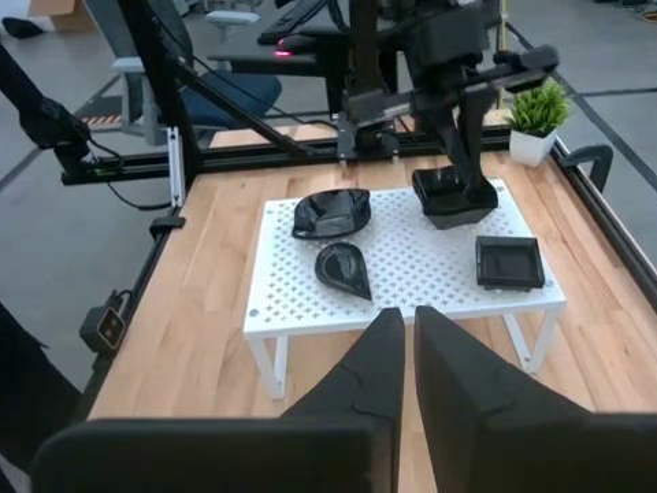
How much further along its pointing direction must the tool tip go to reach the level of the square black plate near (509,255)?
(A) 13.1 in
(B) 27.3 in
(A)
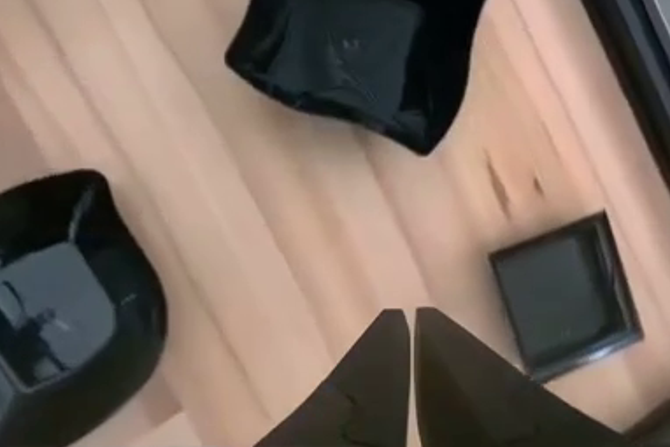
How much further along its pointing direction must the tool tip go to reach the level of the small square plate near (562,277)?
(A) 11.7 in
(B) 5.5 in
(B)
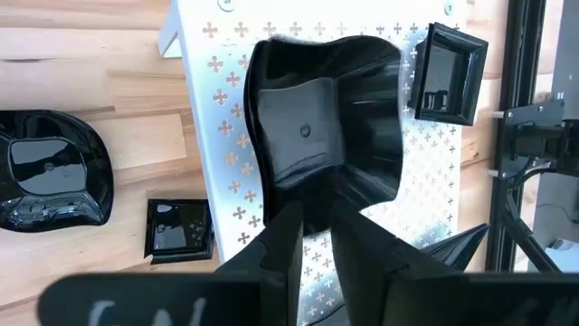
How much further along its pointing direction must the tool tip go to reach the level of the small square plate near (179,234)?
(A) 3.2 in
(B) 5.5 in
(B)
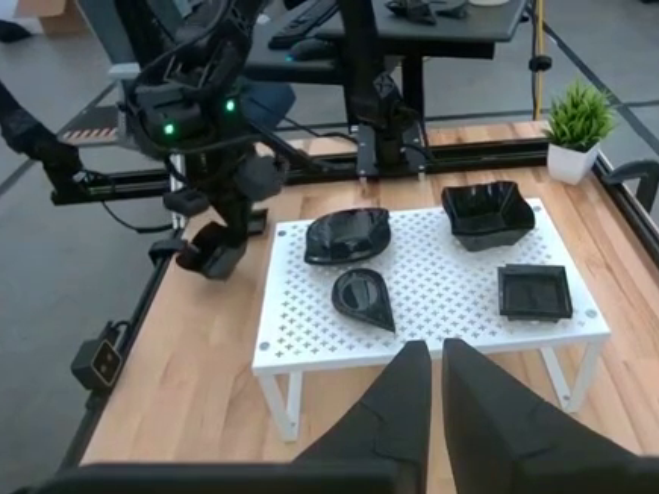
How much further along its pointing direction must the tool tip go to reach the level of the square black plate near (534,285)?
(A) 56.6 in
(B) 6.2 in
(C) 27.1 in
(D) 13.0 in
(D)
